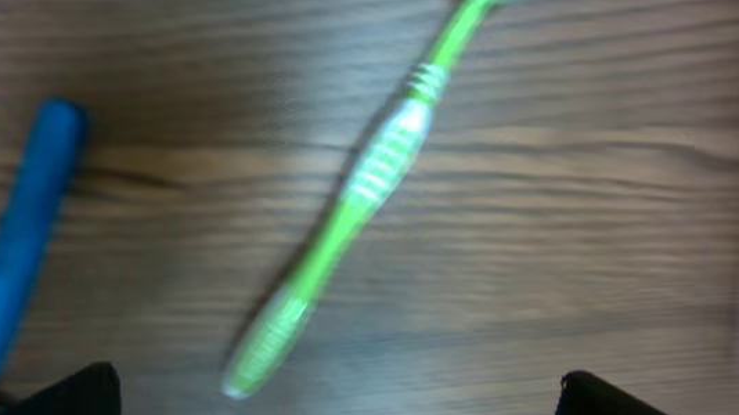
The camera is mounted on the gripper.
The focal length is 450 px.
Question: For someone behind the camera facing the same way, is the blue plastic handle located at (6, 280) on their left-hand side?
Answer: yes

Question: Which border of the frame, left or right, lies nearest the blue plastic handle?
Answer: left

